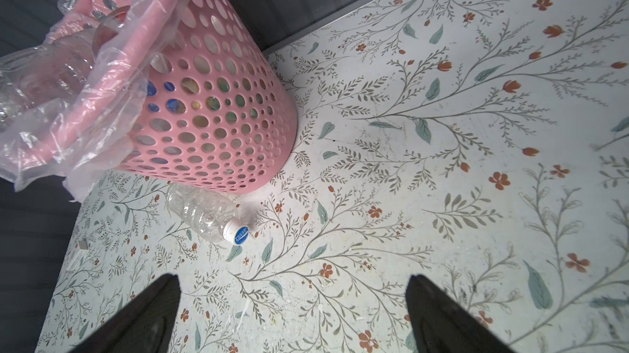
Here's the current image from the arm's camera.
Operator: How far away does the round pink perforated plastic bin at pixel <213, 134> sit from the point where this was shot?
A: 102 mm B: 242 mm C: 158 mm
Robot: B
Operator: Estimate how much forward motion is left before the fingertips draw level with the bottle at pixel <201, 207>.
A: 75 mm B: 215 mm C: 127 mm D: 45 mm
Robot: B
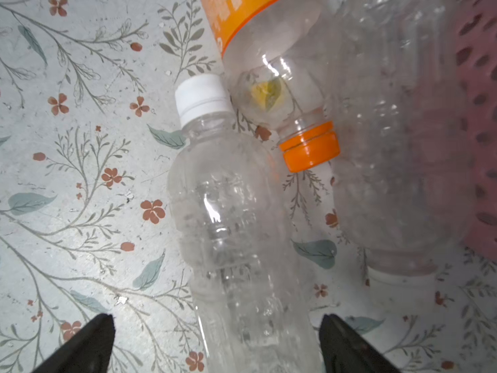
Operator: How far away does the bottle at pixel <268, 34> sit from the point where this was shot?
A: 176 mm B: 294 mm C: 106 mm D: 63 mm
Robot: C
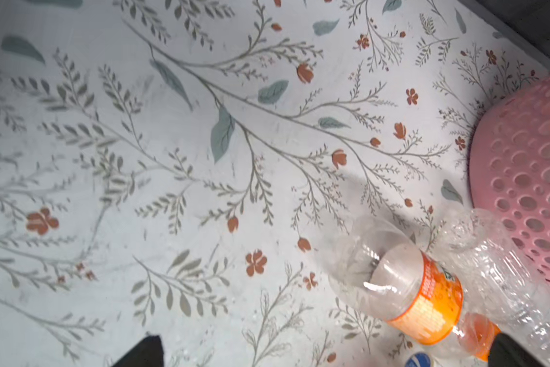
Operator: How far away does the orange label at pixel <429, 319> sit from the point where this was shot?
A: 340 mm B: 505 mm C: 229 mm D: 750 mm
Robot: C
